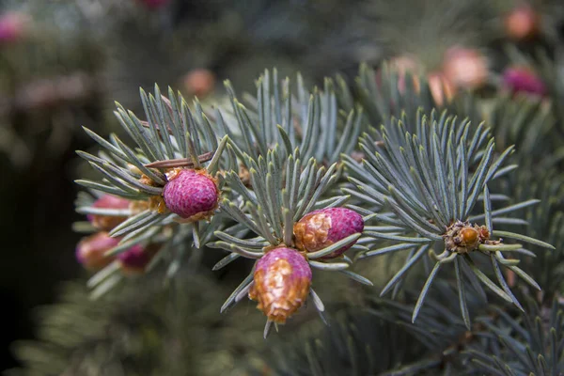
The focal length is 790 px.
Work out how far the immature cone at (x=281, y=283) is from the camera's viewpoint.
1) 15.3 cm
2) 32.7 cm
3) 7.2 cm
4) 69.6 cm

1

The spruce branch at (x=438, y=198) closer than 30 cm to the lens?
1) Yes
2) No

1

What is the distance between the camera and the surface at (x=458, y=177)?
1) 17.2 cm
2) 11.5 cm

1

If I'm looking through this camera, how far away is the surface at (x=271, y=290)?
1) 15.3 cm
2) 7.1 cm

1

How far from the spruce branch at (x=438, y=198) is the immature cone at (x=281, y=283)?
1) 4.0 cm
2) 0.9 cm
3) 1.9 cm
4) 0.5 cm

1

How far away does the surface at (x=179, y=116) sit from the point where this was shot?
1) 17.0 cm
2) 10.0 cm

1

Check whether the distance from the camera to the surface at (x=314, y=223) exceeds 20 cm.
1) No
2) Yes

1

